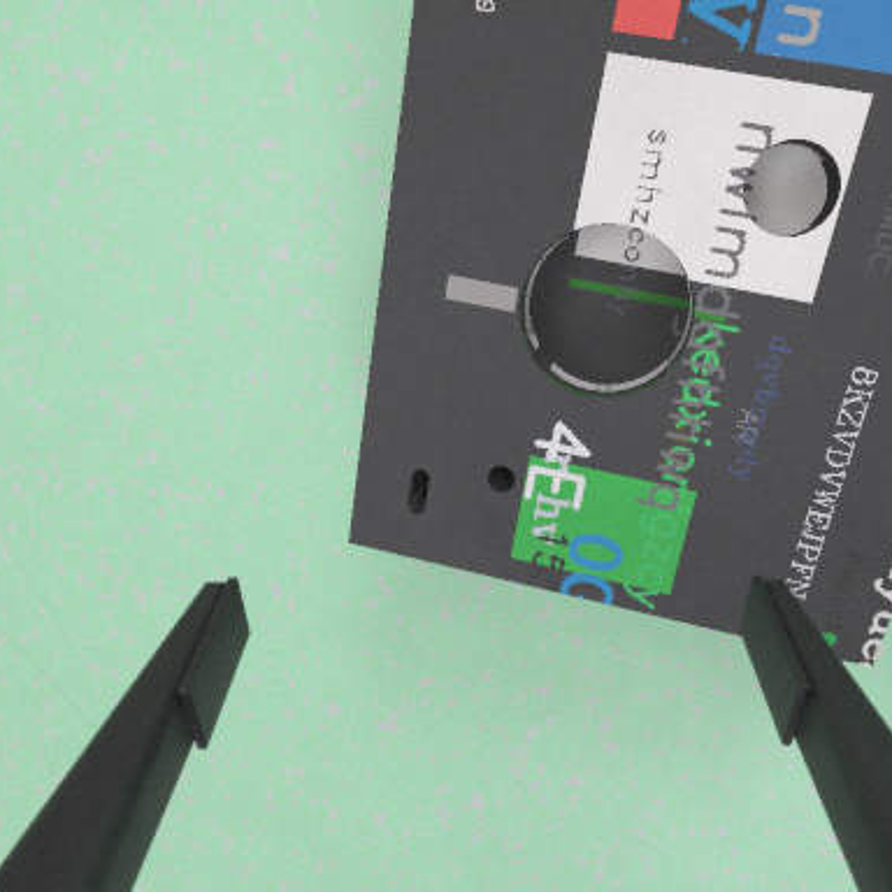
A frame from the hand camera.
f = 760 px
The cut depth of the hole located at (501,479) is 1 cm.
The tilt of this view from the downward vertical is 21 deg.
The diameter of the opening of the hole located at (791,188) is 2 cm.
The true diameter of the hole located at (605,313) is 4 cm.
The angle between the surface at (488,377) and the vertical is 90 deg.
